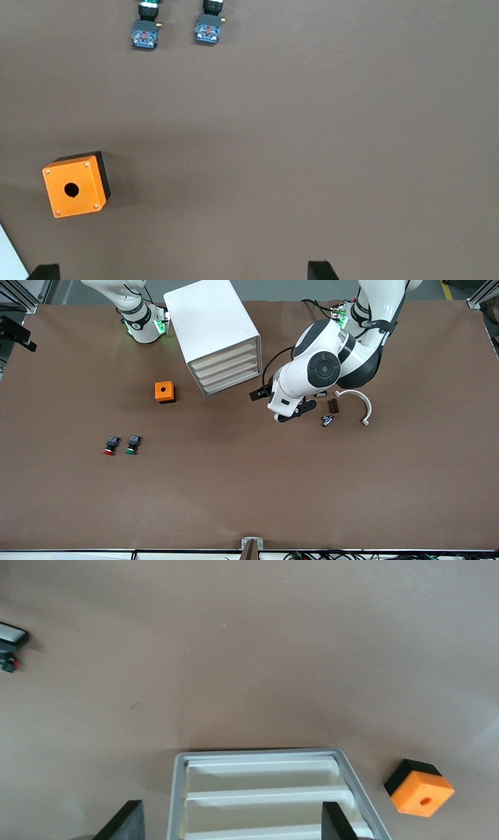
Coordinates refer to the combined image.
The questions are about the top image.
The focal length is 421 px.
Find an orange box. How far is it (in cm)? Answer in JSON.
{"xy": [77, 184], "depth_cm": 60.6}
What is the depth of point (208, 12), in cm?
61.2
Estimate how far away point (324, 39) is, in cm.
62.9
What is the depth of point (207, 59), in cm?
63.7
